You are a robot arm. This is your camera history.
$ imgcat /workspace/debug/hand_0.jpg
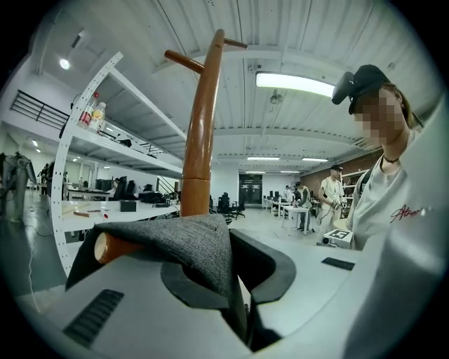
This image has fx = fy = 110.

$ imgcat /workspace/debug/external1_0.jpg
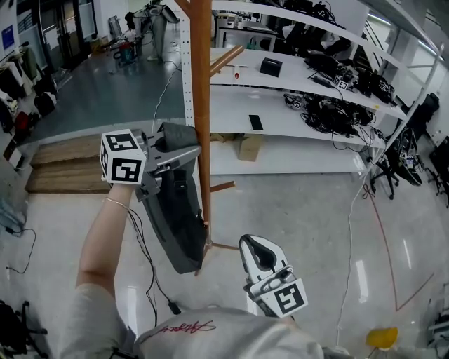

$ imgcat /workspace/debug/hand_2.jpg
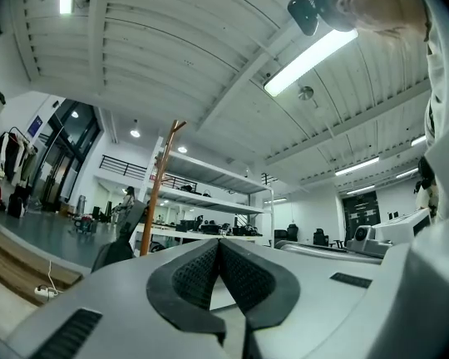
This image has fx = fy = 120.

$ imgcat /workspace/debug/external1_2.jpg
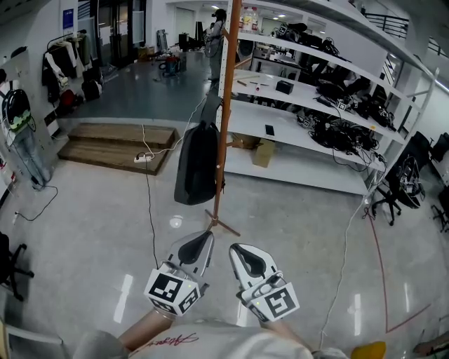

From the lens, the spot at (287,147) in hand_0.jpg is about 3.56 m away.
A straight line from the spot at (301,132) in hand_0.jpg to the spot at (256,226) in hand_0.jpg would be 3.28 m long.
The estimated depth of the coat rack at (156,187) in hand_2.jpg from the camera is 0.56 m.
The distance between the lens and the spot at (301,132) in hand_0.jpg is 2.40 m.
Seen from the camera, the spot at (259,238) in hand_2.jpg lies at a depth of 1.87 m.
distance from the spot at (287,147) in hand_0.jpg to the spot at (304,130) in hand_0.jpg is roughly 1.21 m
